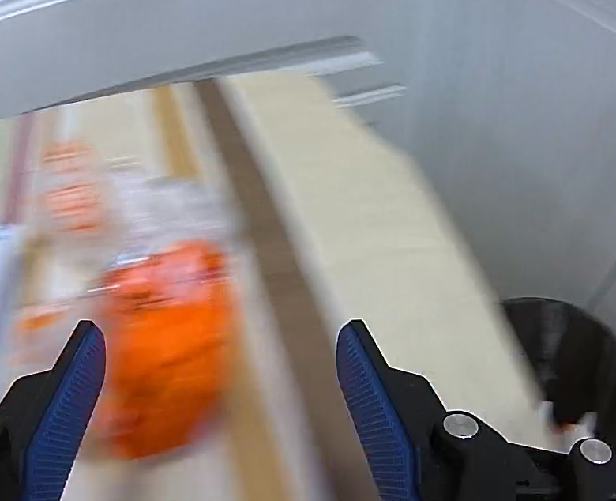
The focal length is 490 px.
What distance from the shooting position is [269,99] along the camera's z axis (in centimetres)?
36.2

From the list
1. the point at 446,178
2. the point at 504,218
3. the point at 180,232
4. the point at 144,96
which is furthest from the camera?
the point at 446,178

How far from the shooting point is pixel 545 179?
0.57 meters

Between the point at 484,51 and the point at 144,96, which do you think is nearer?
the point at 144,96

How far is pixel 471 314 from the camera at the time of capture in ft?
0.77

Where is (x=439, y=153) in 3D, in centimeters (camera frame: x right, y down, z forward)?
(21.6, -15.1, 76.1)

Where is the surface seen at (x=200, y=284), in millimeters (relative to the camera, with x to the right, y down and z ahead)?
(-38, 12, 170)

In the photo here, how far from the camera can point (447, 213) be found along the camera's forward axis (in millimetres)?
799

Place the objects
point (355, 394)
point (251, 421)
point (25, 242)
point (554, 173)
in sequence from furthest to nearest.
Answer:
point (554, 173), point (25, 242), point (251, 421), point (355, 394)

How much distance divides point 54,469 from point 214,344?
8.5 cm

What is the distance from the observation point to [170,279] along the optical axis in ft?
0.56

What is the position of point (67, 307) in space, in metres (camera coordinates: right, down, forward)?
(-0.093, 0.024, 0.173)

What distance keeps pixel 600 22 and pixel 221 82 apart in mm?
399

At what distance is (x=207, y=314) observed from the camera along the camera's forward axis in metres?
0.16

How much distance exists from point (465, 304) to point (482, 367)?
0.04 meters

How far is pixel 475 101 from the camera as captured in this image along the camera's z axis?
2.099ft

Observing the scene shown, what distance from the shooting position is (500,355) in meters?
0.22

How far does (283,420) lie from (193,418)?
0.150ft

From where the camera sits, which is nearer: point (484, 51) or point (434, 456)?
point (434, 456)

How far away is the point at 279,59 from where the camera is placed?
0.59 meters

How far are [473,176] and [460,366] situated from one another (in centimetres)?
54.9

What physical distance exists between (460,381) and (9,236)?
23.4 cm

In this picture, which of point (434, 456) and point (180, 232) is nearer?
point (434, 456)
